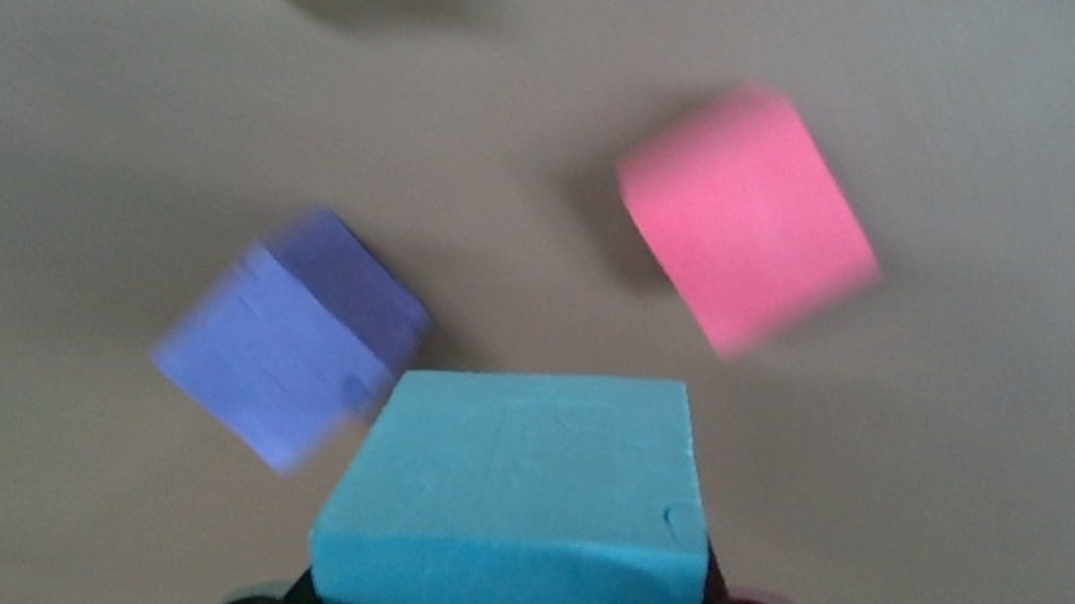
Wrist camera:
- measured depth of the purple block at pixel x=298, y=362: 25.8 centimeters
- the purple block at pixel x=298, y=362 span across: 8.2 centimeters
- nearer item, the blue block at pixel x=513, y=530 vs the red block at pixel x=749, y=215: the blue block
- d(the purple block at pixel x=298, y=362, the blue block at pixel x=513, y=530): 15.9 centimeters
